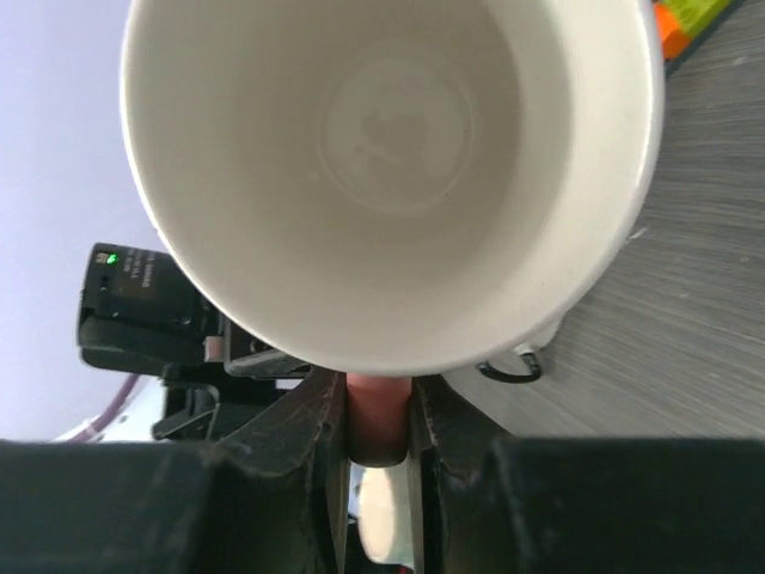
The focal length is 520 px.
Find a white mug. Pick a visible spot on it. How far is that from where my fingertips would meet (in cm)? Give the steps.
Where the fingertips would meet: at (378, 356), depth ~ 14.9 cm
White mug: at (393, 148), depth ~ 12.0 cm
Ahead = object depth - fingertip depth = 12.0 - 14.9 = -2.9 cm
Right of the fingertips ~ 0.4 cm
Down from the fingertips ~ -5.2 cm
Distance = sqrt(ahead**2 + right**2 + down**2) = sqrt((-2.9)**2 + 0.4**2 + (-5.2)**2) = 6.0 cm
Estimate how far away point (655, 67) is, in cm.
7.5
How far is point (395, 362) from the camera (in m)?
0.084
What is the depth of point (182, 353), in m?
0.275
